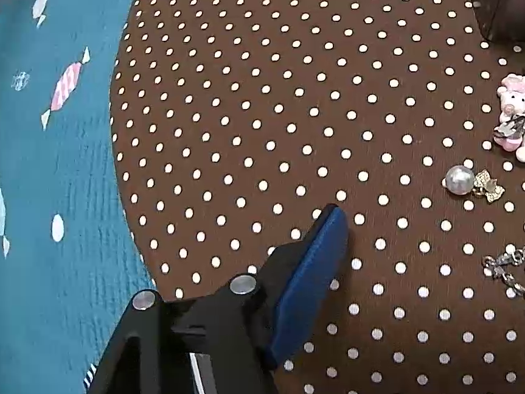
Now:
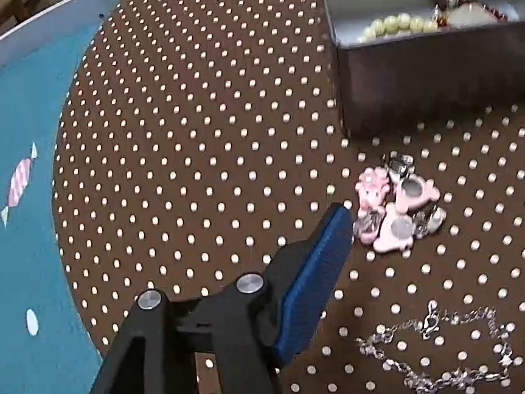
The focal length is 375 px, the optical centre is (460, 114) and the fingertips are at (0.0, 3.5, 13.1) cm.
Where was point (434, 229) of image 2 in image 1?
out of view
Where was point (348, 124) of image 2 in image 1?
[492, 26]
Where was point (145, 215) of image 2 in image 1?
[229, 101]
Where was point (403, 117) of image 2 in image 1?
out of view
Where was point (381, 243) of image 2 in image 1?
out of view
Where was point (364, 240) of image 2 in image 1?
[508, 146]
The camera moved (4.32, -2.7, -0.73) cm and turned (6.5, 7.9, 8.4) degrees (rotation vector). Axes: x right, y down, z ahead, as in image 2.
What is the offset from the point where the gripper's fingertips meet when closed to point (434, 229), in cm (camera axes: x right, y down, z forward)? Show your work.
Match in image 1: out of view, so can't triangulate
Depth by eye ~ 16.4 cm
Right of the camera ~ -1.2 cm
Down from the camera ~ 5.2 cm
From the fingertips = (right, down, depth) - fingertips = (-1.2, 5.2, 16.4) - (0.0, 3.5, 13.1) = (-1.2, 1.7, 3.3) cm
Between the fingers? no
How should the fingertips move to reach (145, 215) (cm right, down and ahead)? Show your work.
Match in image 1: (229, 101)
Lens distortion: too large to triangulate
Depth by eye ~ 13.6 cm
Right of the camera ~ -16.2 cm
Down from the camera ~ 5.2 cm
From the fingertips = (right, down, depth) - fingertips = (-16.2, 5.2, 13.6) - (0.0, 3.5, 13.1) = (-16.2, 1.7, 0.5) cm
Between the fingers? no
